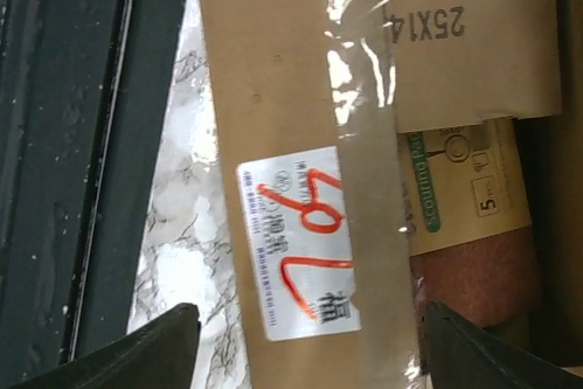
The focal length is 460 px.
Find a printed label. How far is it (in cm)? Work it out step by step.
Location: (291, 193)
Edge pixels: (285, 156), (313, 336)
Size in pixels = sqrt((313 - 285)^2 + (336 - 156)^2) = 182 px
Real size: about 7.4 cm
Distance = focal length * real size / size in pixels = 460 * 7.4 / 182 = 18.7 cm
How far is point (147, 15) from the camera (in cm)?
27.2
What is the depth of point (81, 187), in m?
0.278
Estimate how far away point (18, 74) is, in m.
0.269
